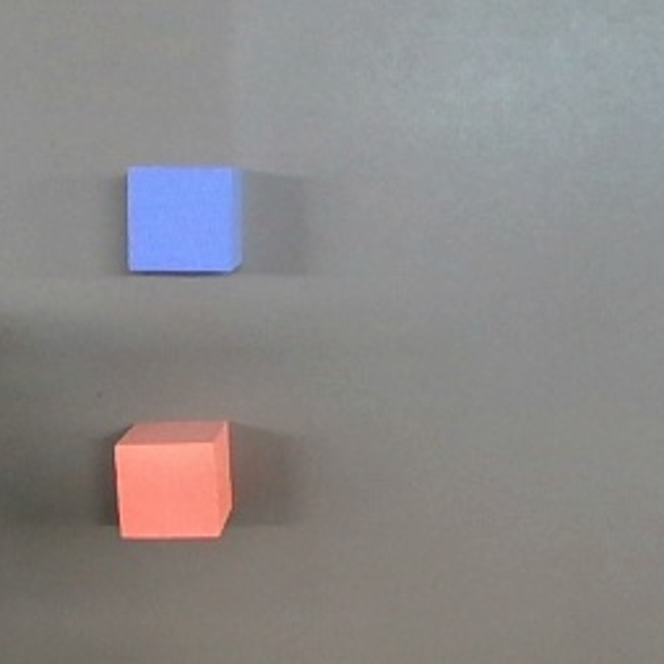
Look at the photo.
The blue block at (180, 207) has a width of 6.6 cm.
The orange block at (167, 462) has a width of 6.9 cm.
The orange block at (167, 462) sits 61.6 cm from the camera.
